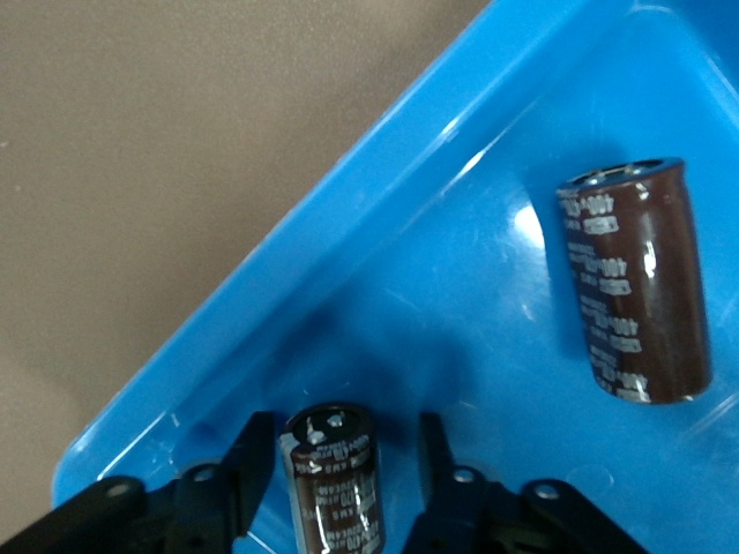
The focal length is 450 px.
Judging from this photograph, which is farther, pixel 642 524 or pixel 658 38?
pixel 642 524

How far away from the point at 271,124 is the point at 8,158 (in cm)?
8.5

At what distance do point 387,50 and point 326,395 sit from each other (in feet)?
0.358

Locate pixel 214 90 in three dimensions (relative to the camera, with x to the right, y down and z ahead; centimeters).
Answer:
(-4.7, -5.6, 13.1)

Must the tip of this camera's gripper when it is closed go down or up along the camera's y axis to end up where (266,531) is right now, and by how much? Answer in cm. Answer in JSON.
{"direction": "down", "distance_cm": 3.3}

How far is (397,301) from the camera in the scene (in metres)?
0.142

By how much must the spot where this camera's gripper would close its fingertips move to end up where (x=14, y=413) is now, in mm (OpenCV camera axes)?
(-123, -13, 1)

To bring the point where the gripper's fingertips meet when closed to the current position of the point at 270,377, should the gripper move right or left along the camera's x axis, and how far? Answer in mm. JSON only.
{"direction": "left", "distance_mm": 24}

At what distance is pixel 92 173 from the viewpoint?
0.139 meters

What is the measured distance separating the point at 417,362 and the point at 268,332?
49 mm

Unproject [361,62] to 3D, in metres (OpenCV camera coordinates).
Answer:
(-0.003, -0.062, 0.127)

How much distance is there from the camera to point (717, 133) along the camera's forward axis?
0.409ft

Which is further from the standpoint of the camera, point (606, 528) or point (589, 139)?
point (589, 139)

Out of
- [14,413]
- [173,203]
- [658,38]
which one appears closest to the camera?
[658,38]

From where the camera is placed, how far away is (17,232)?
5.75 inches

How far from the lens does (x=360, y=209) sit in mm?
106

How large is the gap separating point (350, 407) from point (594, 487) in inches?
3.63

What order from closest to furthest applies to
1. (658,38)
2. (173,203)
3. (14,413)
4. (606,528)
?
(606,528)
(658,38)
(173,203)
(14,413)

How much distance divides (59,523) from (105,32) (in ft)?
0.424

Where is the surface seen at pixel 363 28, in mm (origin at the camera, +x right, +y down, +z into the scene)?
(-3, -71, 124)

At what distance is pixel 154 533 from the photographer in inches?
4.08

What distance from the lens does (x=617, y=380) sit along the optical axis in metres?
0.125

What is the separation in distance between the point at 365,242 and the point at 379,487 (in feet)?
0.254

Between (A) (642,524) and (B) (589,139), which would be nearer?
(B) (589,139)

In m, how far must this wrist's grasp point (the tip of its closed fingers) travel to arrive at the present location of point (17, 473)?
0.128

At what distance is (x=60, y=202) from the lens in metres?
0.143

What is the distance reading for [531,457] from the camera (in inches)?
6.12
